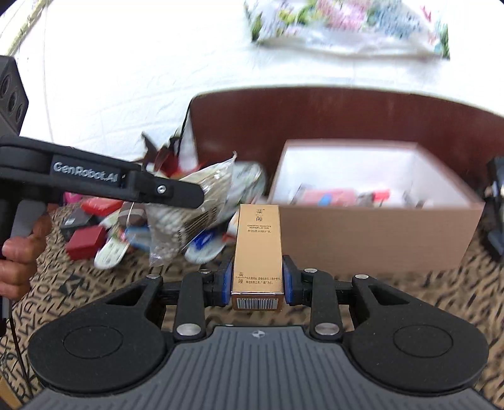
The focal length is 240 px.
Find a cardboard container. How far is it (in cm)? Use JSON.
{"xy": [258, 279], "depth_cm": 11.7}
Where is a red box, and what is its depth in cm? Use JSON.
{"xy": [84, 244], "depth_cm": 35.9}
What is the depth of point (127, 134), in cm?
57.7
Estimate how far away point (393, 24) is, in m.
0.316
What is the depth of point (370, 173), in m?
0.483
